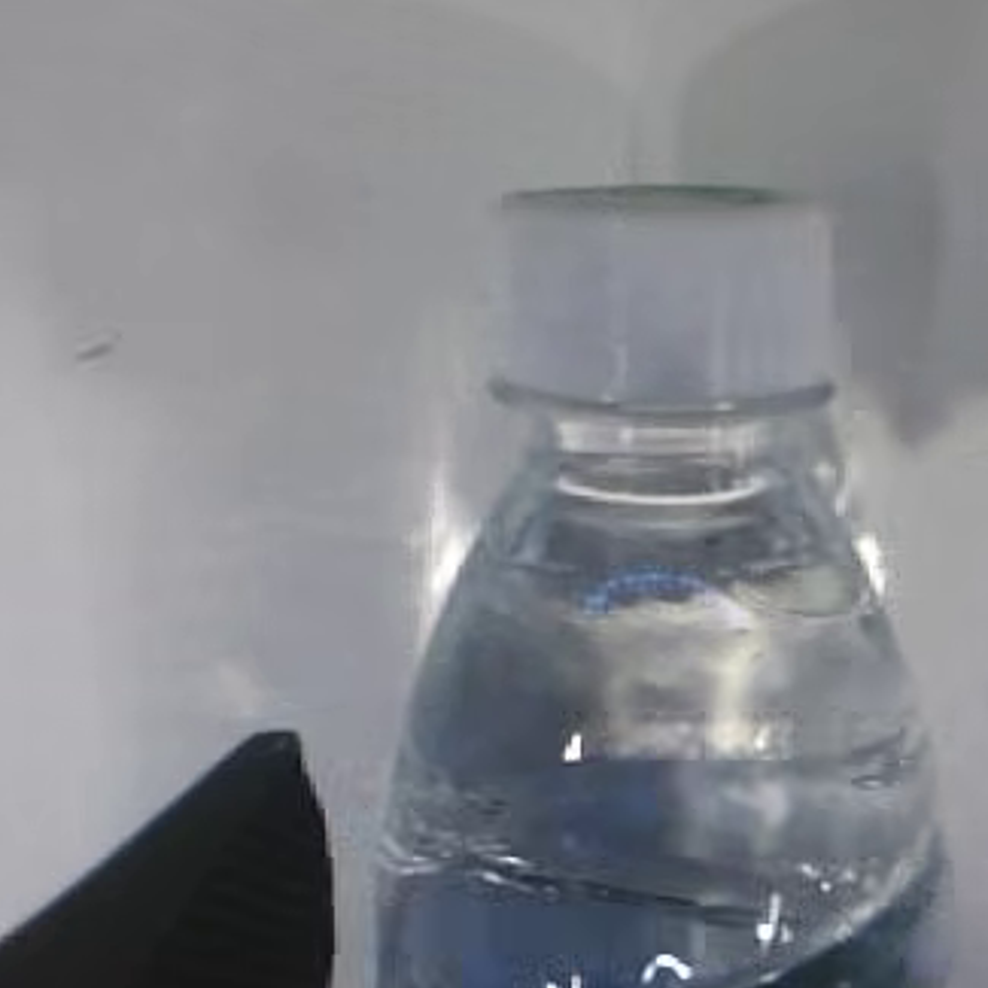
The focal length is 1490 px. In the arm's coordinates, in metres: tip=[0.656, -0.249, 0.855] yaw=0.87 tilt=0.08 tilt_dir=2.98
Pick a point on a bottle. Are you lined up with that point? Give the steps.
Bottle: at (661, 819)
Going straight down, the gripper lands at: (700, 684)
Offset right in the image ≈ -0.003 m
Offset up in the image ≈ -0.012 m
Image right, in the arm's axes = (cos(yaw), sin(yaw)) = (cos(0.87), sin(0.87)) = (0.645, 0.764)
Image up, in the arm's axes = (-sin(yaw), cos(yaw)) = (-0.764, 0.645)
Move = offset right · image right + offset up · image up = -0.003 · (0.645, 0.764) + (-0.012) · (-0.764, 0.645) = (0.007, -0.010) m
Target = tip + move = (0.656, -0.249) + (0.007, -0.010) = (0.663, -0.259) m
Distance to move = √(0.007² + (-0.010)²) = 0.012 m
Lined up (within 0.02 m)? 0.012 < 0.02, so yes
